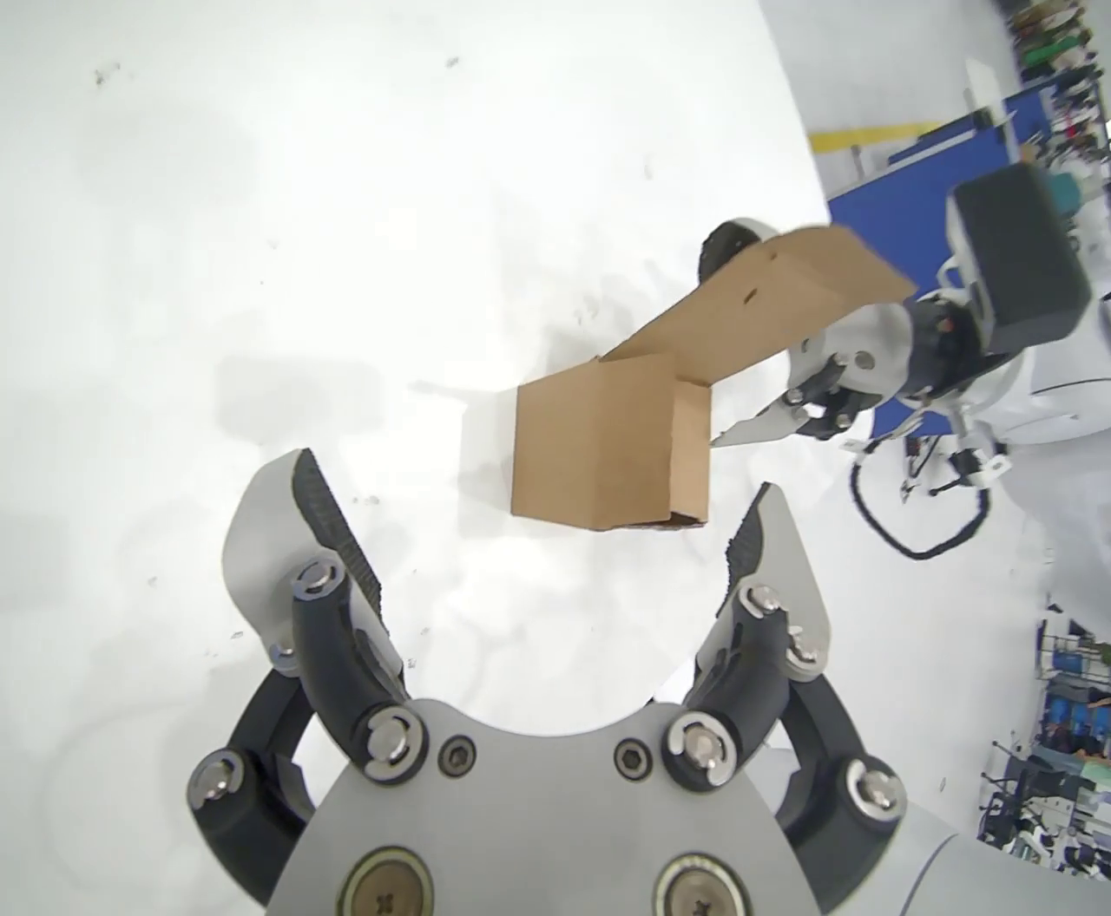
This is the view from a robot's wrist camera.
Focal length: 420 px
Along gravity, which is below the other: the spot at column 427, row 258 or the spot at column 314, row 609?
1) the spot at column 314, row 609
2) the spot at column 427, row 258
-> 2
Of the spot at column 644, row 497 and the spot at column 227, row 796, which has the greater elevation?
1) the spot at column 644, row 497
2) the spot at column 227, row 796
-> 2
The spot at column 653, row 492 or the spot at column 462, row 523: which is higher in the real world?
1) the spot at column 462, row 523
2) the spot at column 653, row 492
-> 2
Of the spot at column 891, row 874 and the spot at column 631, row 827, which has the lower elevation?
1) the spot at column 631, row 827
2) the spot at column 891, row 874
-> 2
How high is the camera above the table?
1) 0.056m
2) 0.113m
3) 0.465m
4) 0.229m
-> 4
